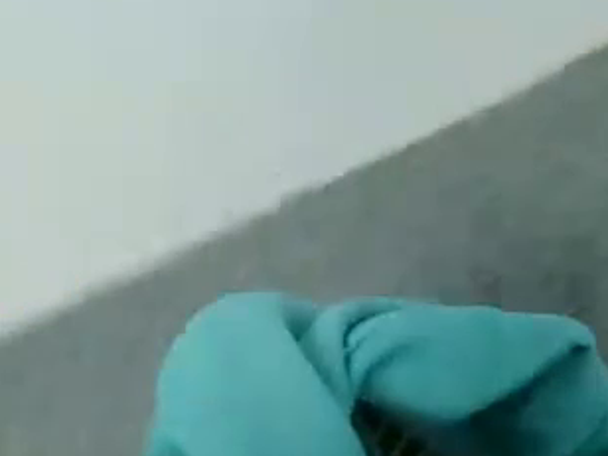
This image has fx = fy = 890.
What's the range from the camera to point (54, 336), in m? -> It's about 0.443 meters away.
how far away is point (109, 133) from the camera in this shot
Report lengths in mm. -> About 447 millimeters from the camera.
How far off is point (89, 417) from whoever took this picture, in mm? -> Roughly 410 millimeters from the viewpoint.
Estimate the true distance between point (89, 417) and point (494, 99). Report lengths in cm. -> It's about 24.7 centimeters.
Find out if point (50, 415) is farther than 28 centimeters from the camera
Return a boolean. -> True
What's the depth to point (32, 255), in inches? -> It's roughly 19.0 inches from the lens.
